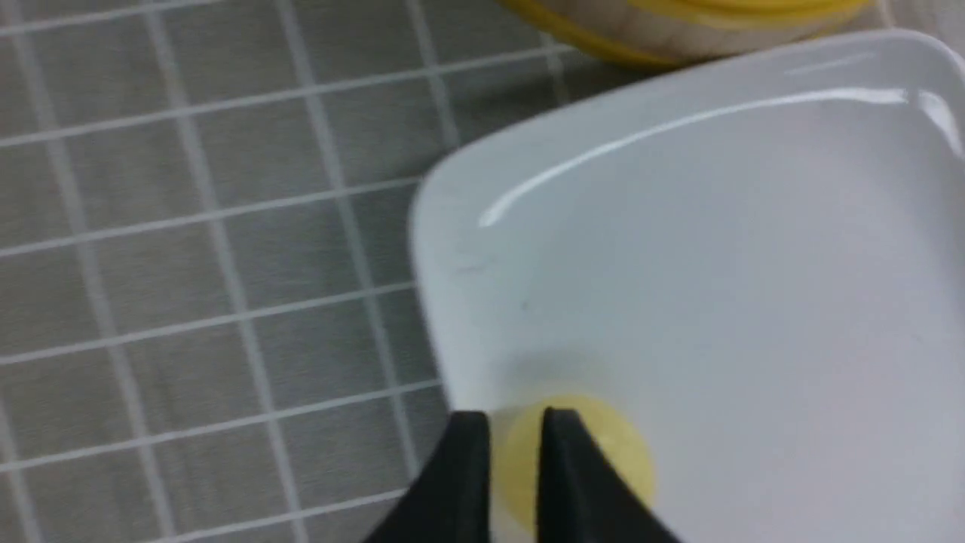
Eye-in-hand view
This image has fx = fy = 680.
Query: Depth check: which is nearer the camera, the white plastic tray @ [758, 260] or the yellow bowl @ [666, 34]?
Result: the yellow bowl
